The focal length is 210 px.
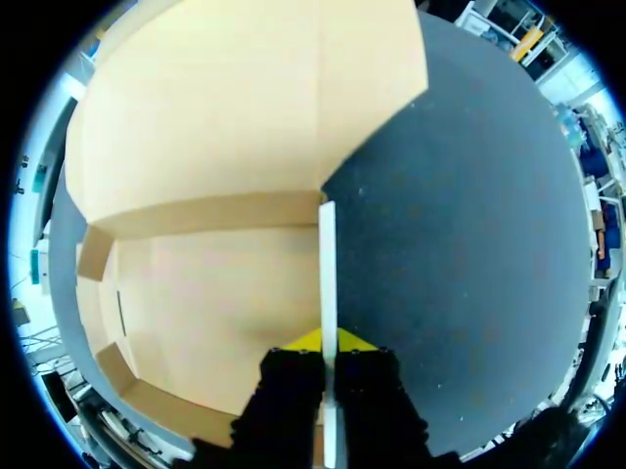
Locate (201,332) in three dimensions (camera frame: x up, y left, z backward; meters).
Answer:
(-0.052, 0.080, -0.104)

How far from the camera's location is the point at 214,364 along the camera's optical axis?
0.103 m

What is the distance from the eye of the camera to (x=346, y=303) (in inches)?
4.39

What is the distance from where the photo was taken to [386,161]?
11.6 centimetres

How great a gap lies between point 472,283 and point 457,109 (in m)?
0.146

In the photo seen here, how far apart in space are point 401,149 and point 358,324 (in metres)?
0.113

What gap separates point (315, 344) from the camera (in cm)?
8.0

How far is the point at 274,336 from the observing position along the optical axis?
0.355 ft

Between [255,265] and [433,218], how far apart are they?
11.0 centimetres

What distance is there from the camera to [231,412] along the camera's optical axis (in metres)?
0.103

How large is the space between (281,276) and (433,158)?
12.5cm

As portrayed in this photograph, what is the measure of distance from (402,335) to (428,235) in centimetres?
6.2

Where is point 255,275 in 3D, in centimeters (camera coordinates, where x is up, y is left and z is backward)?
(-1.4, 4.0, -10.9)

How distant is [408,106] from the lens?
0.390 feet

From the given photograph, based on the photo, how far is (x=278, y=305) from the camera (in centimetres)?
10.9

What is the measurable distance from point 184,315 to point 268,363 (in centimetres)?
8.0

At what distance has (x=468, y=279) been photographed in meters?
0.112

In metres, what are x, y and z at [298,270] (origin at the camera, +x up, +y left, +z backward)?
(-0.011, 0.016, -0.115)
